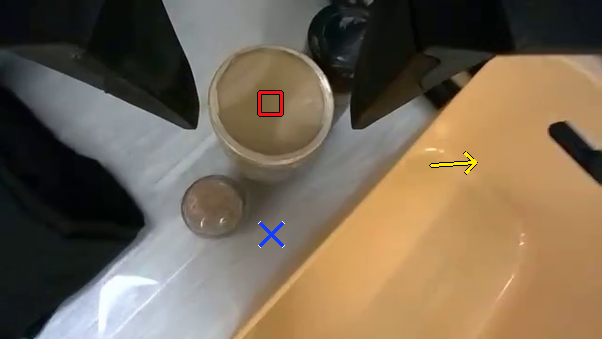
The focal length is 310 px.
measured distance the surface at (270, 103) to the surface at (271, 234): 12.5 cm.
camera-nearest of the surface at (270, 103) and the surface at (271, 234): The surface at (270, 103).
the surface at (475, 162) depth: 26.6 cm.
